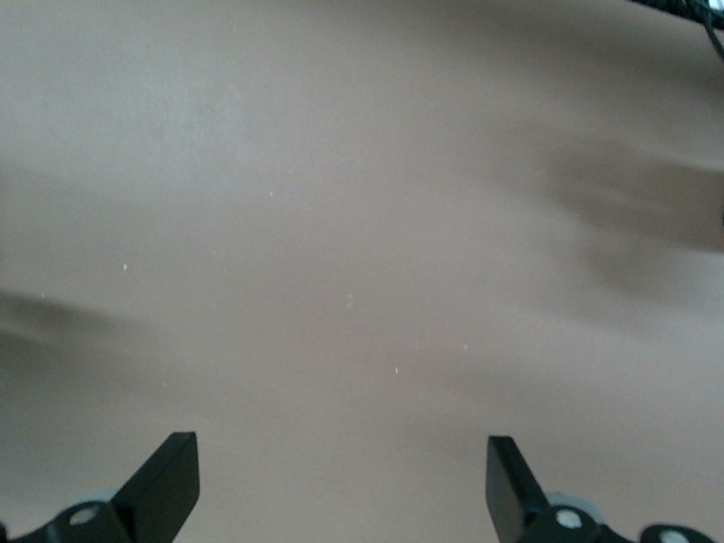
**The spot at pixel (x=201, y=385) to the spot at pixel (x=346, y=265), how far?
A: 42.0 cm B: 22.9 cm C: 77.0 cm**
B

**Depth to the spot at pixel (x=201, y=385), please.
A: 31.7 cm B: 217.1 cm C: 114.3 cm D: 60.2 cm**
D

**From the camera, how far is the spot at pixel (x=318, y=527)?
A: 61.6 cm B: 30.1 cm**
A

**the camera and the spot at pixel (x=18, y=246) more than 40 cm apart?
A: Yes B: No**
A

**Depth to the spot at pixel (x=122, y=26), please.
A: 138.4 cm B: 88.6 cm C: 56.7 cm**
C

